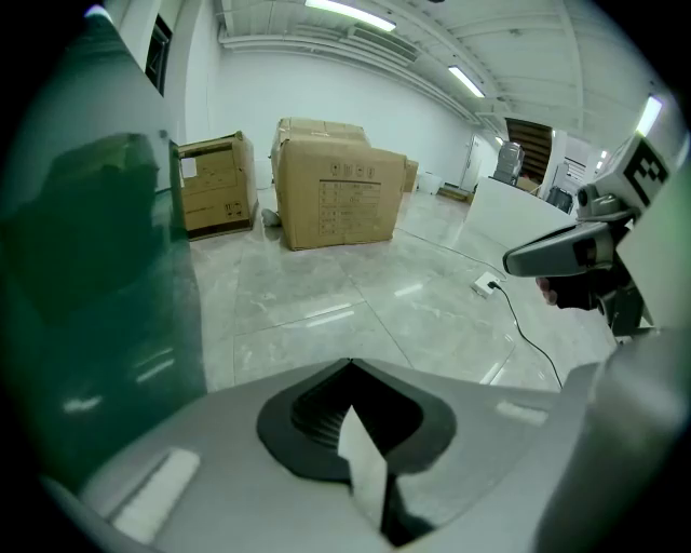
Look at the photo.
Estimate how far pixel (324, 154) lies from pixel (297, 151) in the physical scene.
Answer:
9.7 cm.
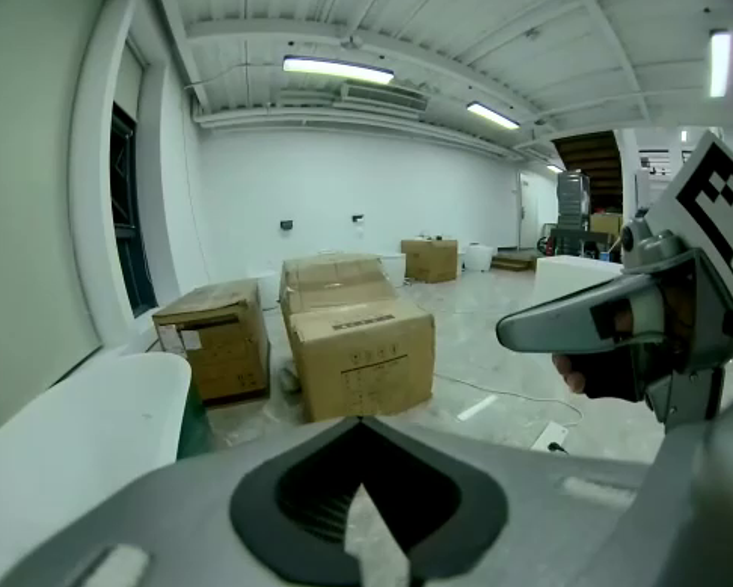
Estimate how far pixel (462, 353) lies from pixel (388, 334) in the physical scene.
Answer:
82.0 cm.
